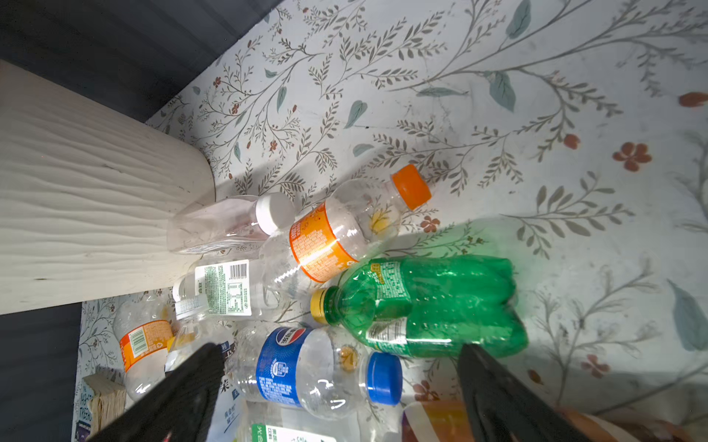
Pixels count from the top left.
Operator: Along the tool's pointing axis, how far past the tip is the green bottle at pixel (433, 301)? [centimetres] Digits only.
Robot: 6.6
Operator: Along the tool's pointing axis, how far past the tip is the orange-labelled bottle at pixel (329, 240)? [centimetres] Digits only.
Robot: 10.7
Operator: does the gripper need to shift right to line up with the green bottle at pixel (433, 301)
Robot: yes
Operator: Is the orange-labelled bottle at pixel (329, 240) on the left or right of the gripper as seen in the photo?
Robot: left
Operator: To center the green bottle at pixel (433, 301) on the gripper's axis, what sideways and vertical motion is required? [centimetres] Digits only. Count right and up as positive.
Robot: 6.1, -3.8
